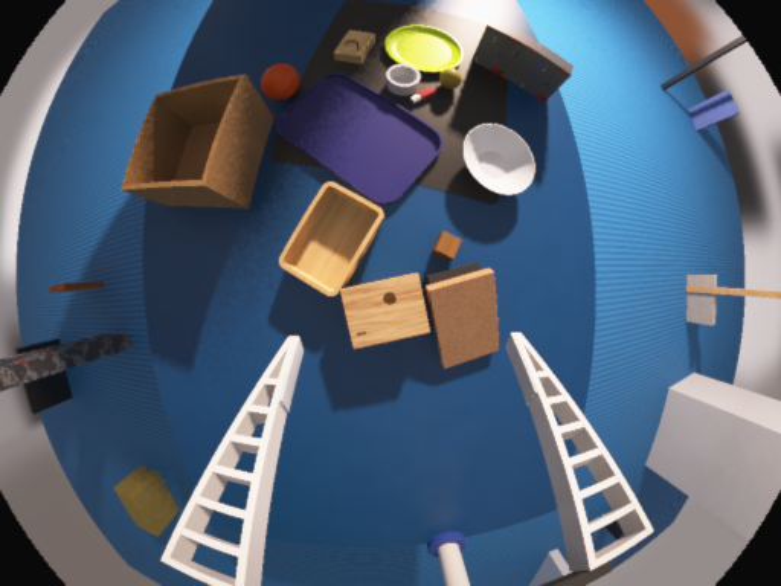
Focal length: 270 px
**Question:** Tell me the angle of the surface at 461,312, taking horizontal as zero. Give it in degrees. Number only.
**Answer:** 20

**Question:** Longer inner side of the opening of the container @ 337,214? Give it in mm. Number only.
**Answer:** 122

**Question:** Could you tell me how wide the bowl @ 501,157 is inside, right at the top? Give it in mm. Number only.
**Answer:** 119

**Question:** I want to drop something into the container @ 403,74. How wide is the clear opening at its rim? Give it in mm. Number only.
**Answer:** 46

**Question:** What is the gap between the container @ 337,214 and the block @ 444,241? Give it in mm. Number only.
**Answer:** 81

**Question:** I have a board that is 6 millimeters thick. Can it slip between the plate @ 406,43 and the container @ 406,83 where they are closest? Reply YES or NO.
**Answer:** YES

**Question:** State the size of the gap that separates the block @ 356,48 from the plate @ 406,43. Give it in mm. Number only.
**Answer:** 21

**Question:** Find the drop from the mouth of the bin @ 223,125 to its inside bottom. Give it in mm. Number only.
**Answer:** 118

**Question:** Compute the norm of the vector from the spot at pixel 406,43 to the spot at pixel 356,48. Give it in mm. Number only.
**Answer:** 102

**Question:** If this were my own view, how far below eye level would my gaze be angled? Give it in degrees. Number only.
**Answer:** 86

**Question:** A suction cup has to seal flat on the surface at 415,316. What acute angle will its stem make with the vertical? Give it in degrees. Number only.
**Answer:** 0

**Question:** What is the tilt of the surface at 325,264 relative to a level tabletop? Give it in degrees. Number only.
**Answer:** 0

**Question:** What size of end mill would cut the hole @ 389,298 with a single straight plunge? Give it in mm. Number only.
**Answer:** 17

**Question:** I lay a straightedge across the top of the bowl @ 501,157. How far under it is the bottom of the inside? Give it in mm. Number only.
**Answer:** 32

